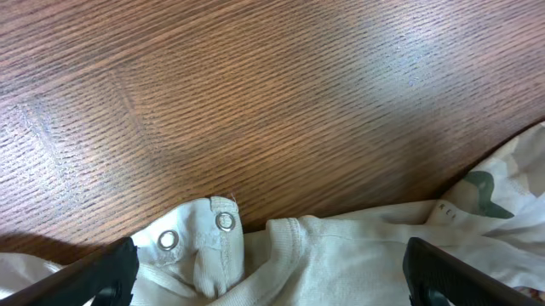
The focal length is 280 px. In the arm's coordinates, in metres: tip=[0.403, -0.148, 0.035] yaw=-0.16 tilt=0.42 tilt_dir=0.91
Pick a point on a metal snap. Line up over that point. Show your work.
Metal snap: pixel (226, 224)
Going straight down, the gripper lands at: (252, 211)
Gap right in the picture: about -0.014 m
Gap up in the picture: about -0.003 m
Picture right, in the arm's axes = (cos(yaw), sin(yaw)) = (cos(-0.16), sin(-0.16)) = (0.987, -0.159)
Picture up, in the arm's axes = (-sin(yaw), cos(yaw)) = (0.159, 0.987)
Move = gap right * picture right + gap up * picture up = -0.014 * (0.987, -0.159) + (-0.003) * (0.159, 0.987) = (-0.014, -0.001) m
New position = tip + move = (0.403, -0.148) + (-0.014, -0.001) = (0.389, -0.149) m
Length of the move = sqrt((-0.014)^2 + (-0.001)^2) = 0.014 m
Lined up already (within 0.02 m)? 0.014 < 0.02, so yes
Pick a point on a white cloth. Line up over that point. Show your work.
White cloth: pixel (315, 262)
Going straight down, the gripper lands at: (252, 211)
Gap right in the picture: about 0.028 m
Gap up in the picture: about -0.021 m
Picture right, in the arm's axes = (cos(yaw), sin(yaw)) = (cos(-0.16), sin(-0.16)) = (0.987, -0.159)
Picture up, in the arm's axes = (-sin(yaw), cos(yaw)) = (0.159, 0.987)
Move = gap right * picture right + gap up * picture up = 0.028 * (0.987, -0.159) + (-0.021) * (0.159, 0.987) = (0.024, -0.025) m
New position = tip + move = (0.403, -0.148) + (0.024, -0.025) = (0.427, -0.173) m
Length of the move = sqrt(0.024^2 + (-0.025)^2) = 0.035 m
Lined up already (within 0.02 m)? 0.035 >= 0.02, so no
